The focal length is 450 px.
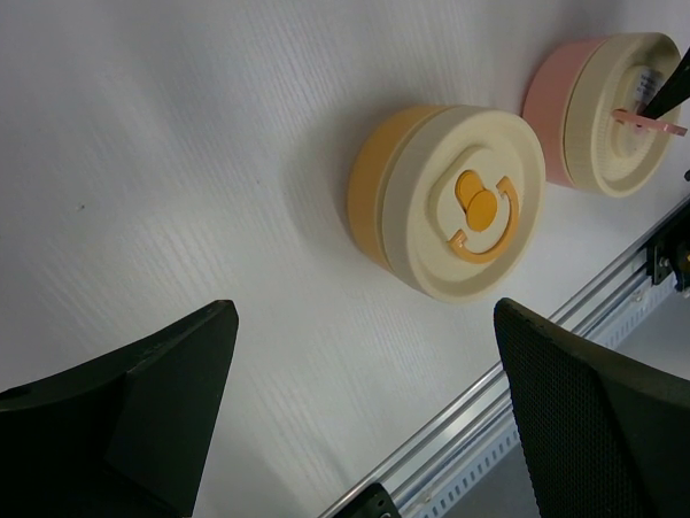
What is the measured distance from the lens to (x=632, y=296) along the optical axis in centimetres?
53.4

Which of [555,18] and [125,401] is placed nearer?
[125,401]

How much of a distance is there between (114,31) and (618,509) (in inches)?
9.36

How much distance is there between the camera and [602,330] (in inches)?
20.52

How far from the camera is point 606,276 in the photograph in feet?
1.621

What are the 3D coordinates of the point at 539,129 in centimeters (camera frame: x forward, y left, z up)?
(33.0, -14.6, 9.8)

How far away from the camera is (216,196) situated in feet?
0.793

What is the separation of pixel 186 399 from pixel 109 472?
0.104 feet

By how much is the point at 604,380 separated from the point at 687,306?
2.381 feet

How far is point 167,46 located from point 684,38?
19.08 inches

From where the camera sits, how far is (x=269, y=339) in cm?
28.8

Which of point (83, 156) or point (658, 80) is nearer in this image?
point (83, 156)

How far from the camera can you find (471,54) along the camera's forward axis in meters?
0.298

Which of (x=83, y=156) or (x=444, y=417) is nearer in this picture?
(x=83, y=156)

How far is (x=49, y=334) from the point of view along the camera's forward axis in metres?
0.222

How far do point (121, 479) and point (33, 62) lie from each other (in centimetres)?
18.1

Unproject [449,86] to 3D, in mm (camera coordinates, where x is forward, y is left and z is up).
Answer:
(297, -70, 116)

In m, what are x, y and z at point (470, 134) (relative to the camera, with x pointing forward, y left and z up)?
(0.235, -0.067, 0.066)

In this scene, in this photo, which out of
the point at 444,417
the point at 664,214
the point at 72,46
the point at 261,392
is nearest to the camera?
the point at 72,46

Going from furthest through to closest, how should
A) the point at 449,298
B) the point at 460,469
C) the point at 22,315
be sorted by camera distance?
the point at 460,469 → the point at 449,298 → the point at 22,315

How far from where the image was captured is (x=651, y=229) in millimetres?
513

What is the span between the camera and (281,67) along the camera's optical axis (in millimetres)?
237

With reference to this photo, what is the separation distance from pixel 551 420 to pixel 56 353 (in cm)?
22.8
